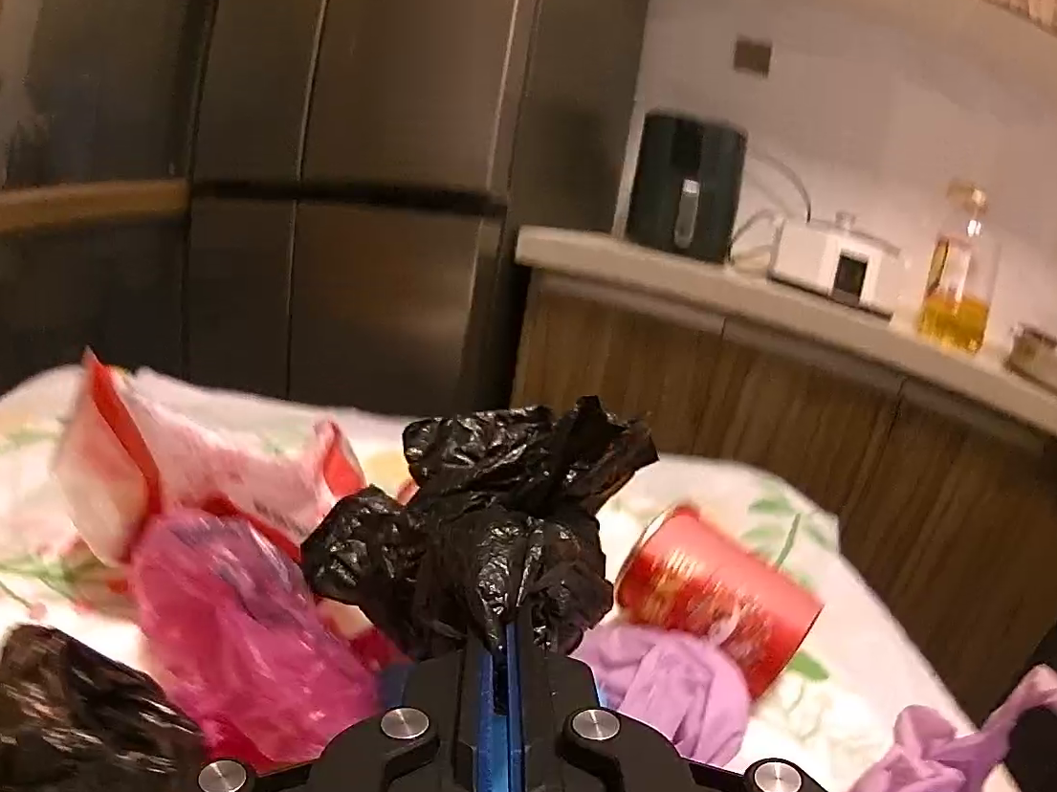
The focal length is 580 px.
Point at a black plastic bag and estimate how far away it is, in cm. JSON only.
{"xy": [494, 539], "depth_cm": 11.9}
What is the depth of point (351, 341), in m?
0.929
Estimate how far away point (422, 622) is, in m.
0.118
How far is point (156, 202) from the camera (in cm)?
97.9
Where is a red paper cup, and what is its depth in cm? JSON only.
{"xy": [685, 578], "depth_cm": 23.7}
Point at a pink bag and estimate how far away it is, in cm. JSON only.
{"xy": [244, 655], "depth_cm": 13.9}
